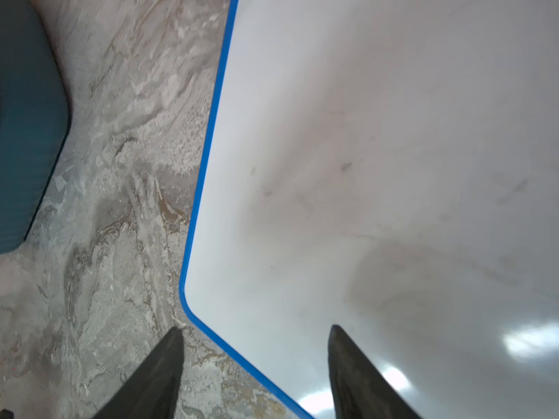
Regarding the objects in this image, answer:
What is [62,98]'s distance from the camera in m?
0.249

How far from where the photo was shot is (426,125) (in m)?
0.101

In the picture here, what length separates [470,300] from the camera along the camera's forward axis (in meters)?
0.099

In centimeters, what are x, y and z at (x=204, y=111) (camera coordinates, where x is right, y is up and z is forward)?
(-5.3, 6.4, 15.9)

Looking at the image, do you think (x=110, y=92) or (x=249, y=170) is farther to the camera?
(x=110, y=92)

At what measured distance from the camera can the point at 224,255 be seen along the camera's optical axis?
0.508ft

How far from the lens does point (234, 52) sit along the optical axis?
0.143 meters

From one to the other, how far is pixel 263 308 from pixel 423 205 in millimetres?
99

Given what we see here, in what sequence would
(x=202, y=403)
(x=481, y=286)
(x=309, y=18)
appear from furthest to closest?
1. (x=202, y=403)
2. (x=309, y=18)
3. (x=481, y=286)

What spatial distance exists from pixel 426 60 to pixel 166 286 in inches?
8.37

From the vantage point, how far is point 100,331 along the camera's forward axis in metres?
0.251

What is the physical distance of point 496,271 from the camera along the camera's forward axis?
94 millimetres

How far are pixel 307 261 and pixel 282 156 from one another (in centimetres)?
5.6

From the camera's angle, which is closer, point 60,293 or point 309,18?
point 309,18

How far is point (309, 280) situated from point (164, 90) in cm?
17.1

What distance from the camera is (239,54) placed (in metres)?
0.142

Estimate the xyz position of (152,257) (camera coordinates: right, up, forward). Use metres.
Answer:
(-0.112, -0.039, 0.197)
